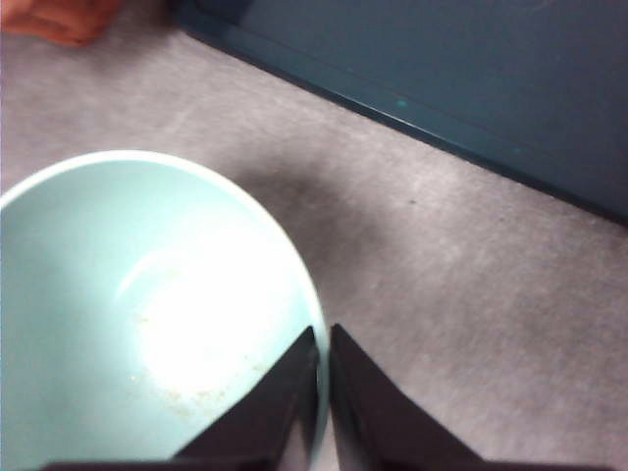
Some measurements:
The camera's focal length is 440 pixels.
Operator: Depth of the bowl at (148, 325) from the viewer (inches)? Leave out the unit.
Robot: 6.7
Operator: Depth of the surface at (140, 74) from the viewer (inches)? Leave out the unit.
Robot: 8.2
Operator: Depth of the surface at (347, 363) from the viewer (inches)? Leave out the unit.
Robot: 3.8
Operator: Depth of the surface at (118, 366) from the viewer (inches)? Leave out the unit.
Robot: 6.5
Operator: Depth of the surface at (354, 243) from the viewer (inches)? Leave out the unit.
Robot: 7.0
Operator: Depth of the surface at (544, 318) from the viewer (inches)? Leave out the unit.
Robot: 6.4
